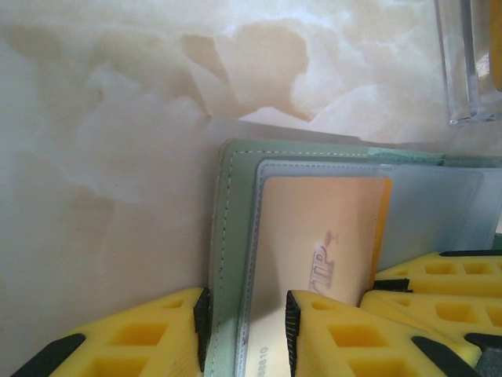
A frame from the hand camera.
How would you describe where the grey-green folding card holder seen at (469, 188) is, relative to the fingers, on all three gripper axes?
Right: 109 millimetres, up: 7 millimetres and forward: 67 millimetres.
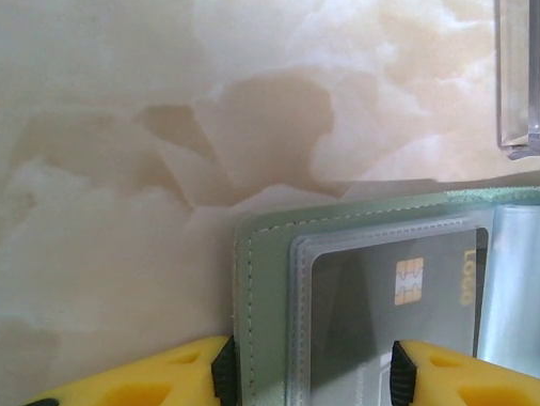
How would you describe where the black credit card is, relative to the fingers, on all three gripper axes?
Right: 15 millimetres, up: 9 millimetres and forward: 12 millimetres.
